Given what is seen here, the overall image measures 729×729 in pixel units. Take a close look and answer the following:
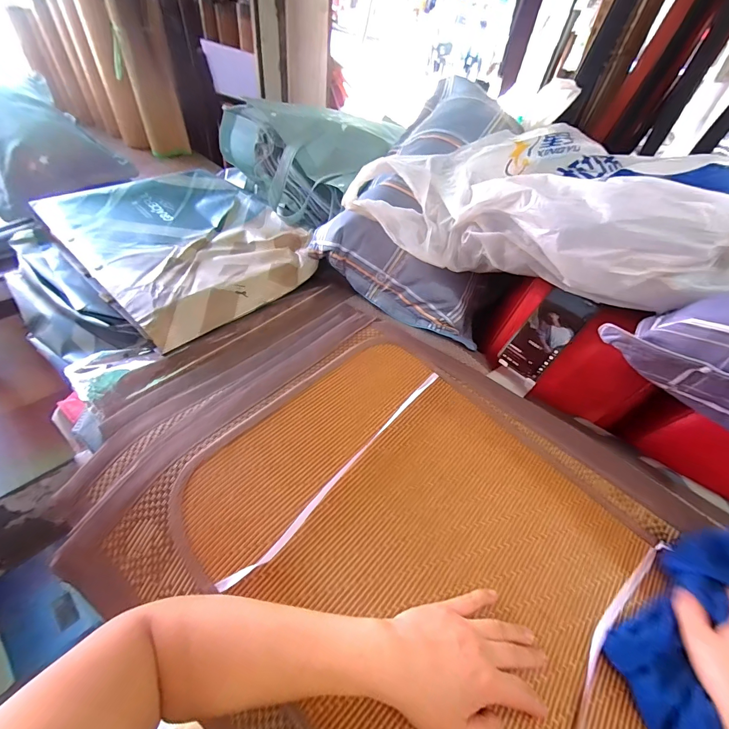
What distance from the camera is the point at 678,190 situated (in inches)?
14.98

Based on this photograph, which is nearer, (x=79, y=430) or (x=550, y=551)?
(x=550, y=551)

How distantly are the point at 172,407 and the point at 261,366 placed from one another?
0.131 m

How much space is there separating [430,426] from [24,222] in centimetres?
143.1

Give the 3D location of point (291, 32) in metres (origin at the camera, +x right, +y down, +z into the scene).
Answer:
(-0.236, -1.066, 1.109)

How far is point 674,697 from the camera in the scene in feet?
0.995

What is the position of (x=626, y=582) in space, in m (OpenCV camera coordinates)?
(0.291, 0.242, 0.383)

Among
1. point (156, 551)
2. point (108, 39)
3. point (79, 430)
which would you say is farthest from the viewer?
point (108, 39)

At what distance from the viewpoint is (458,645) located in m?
0.288

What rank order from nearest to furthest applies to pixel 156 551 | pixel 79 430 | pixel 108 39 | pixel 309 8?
pixel 156 551 < pixel 79 430 < pixel 309 8 < pixel 108 39

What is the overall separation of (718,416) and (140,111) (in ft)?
8.248

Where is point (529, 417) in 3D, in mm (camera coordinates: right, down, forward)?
(250, 81, 523)

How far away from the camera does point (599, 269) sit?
0.432m

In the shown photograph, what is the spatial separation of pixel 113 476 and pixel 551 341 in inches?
25.01

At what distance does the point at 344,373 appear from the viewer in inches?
19.57

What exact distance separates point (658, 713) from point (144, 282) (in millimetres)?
824

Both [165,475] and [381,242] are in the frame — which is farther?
[381,242]

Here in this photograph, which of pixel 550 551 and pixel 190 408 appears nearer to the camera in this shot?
pixel 550 551

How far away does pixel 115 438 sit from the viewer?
42.7 centimetres

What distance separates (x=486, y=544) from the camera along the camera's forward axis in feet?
1.269

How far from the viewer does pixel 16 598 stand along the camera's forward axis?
1089 millimetres

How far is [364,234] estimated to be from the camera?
0.633 m

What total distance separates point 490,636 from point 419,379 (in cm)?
30.3
